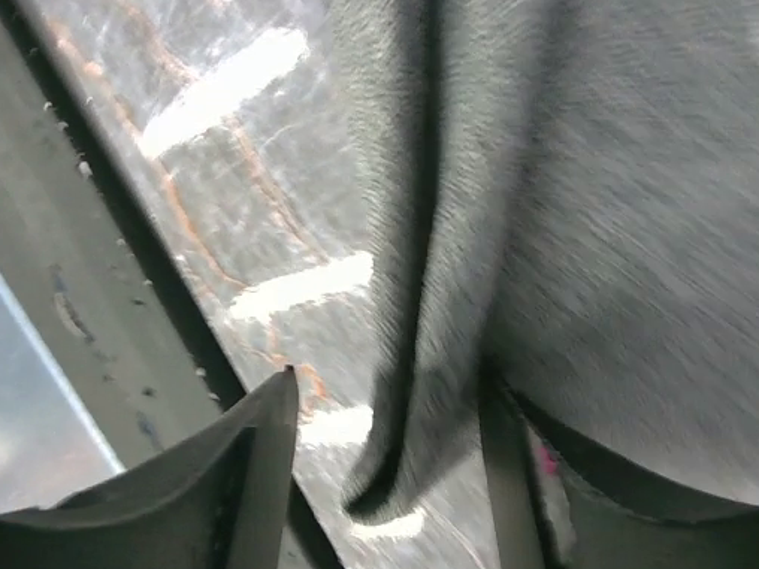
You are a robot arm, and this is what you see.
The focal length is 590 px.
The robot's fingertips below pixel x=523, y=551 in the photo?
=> no
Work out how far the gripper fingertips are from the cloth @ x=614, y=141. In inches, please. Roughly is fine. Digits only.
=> 3
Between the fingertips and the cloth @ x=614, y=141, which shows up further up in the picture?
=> the cloth @ x=614, y=141
